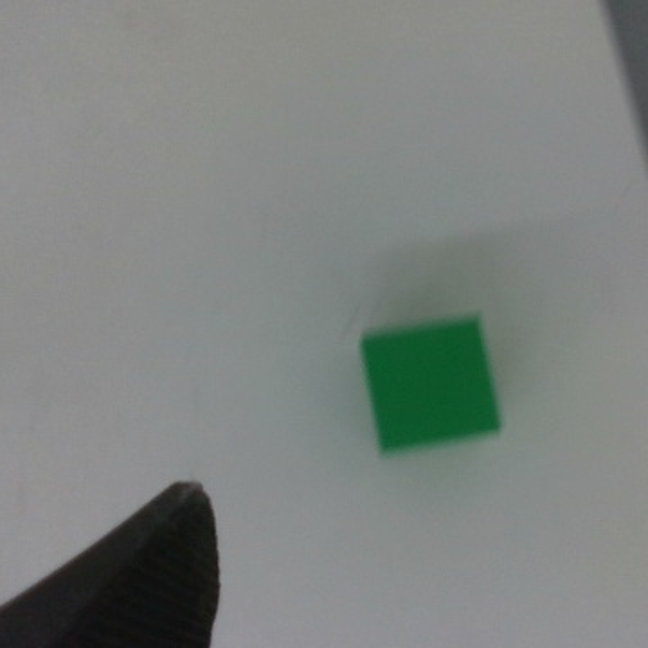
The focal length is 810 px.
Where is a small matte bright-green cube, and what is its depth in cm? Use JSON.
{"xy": [427, 368], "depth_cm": 31.9}
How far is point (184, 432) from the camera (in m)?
0.359
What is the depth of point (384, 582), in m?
0.355
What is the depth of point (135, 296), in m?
0.367
